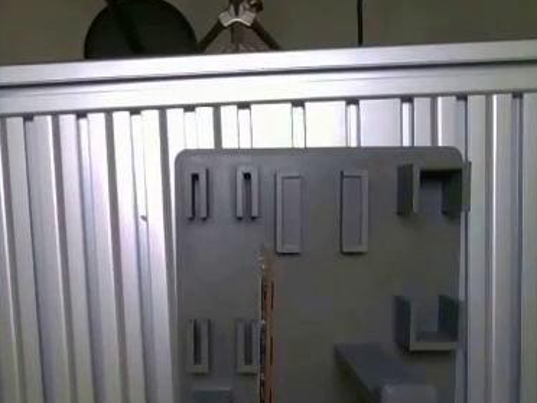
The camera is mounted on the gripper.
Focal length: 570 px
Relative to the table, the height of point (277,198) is 0.02 m.
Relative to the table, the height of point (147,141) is 0.00 m.
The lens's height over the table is 0.42 m.
